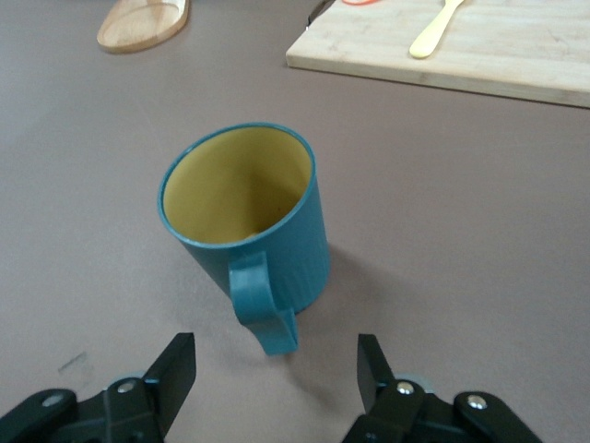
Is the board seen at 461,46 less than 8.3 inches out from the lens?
no
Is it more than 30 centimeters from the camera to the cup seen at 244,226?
no
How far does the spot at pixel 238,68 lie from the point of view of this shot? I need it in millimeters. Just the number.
426
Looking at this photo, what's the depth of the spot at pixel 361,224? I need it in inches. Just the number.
10.4
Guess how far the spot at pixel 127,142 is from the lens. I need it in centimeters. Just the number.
37.8
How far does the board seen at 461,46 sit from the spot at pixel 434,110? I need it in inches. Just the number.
3.2
